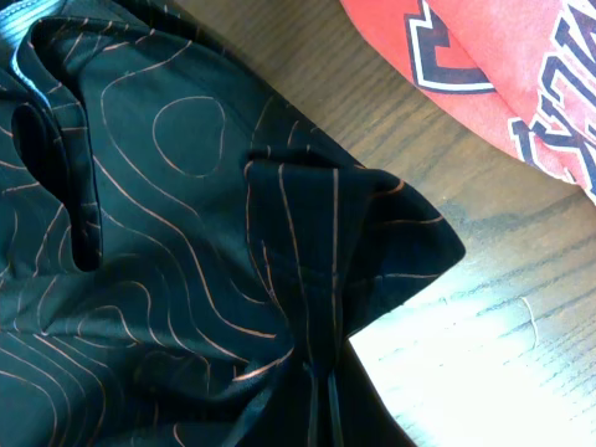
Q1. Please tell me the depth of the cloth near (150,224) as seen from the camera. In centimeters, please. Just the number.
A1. 21.2

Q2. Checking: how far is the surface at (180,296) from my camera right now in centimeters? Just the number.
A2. 21.6

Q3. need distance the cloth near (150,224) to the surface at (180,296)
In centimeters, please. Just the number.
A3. 4.1

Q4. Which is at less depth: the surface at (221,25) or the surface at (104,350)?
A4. surface at (221,25)

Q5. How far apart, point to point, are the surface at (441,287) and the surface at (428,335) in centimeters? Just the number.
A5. 2.9

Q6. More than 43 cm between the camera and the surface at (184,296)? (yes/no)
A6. no

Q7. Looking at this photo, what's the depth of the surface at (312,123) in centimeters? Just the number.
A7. 19.8

